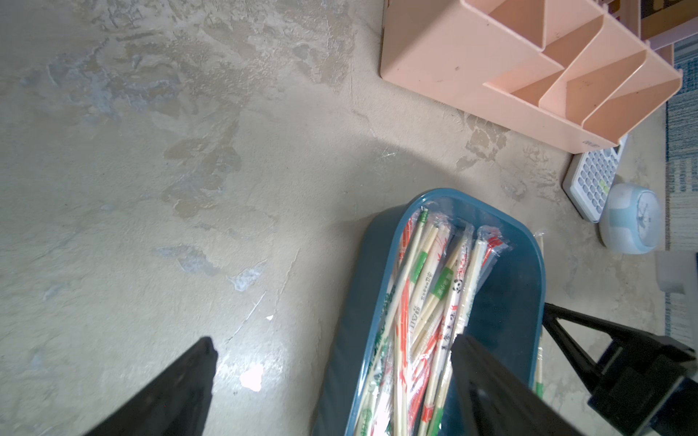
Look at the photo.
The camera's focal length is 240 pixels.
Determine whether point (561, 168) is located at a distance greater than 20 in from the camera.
nope

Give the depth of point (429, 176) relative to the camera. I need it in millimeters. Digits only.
251

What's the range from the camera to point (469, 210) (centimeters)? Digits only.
19.4

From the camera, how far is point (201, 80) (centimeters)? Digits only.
17.7

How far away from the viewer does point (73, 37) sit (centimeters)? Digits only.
15.2

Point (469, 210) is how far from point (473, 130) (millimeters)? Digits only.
128

